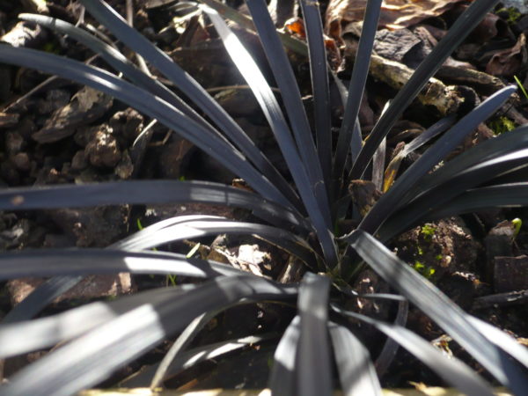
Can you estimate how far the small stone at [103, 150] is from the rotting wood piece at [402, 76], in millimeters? It comes to 154 mm.
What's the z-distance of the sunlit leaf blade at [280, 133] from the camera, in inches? 12.7 in, roughly.
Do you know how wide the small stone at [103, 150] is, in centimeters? Probably around 1.7 cm.
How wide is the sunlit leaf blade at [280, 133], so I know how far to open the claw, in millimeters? Best guess: 6 mm.
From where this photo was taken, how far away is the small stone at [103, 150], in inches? It's roughly 15.0 in from the lens.
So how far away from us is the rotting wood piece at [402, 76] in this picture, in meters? Depth: 0.388 m.
